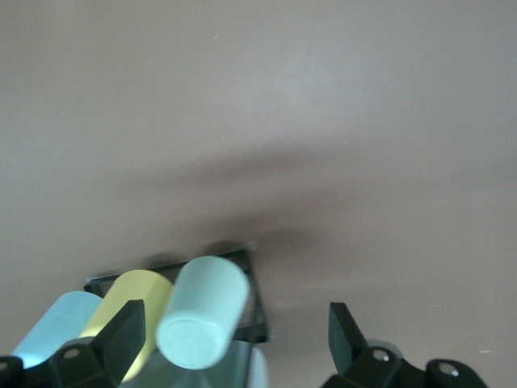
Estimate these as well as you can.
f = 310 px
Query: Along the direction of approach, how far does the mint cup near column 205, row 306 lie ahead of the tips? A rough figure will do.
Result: about 9 cm
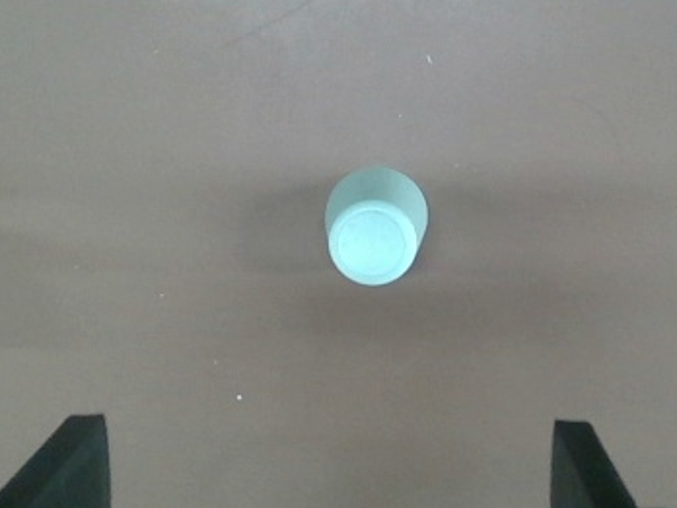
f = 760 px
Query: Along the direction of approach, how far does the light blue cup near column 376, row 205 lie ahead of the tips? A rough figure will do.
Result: about 32 cm
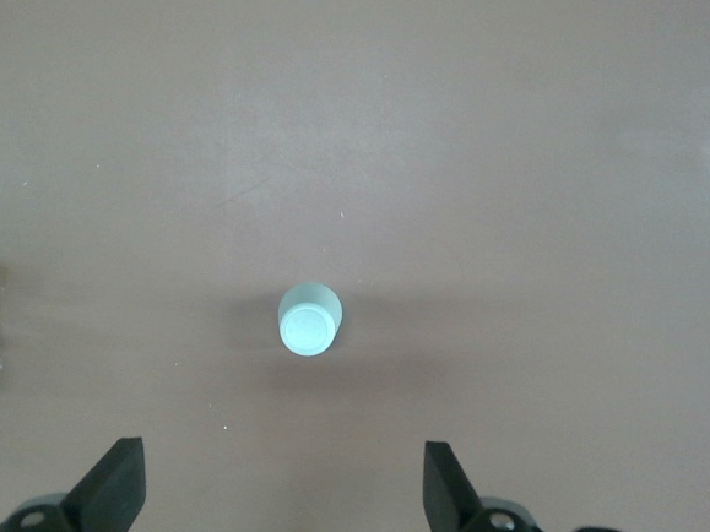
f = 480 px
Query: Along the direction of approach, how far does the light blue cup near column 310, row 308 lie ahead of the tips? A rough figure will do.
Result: about 32 cm
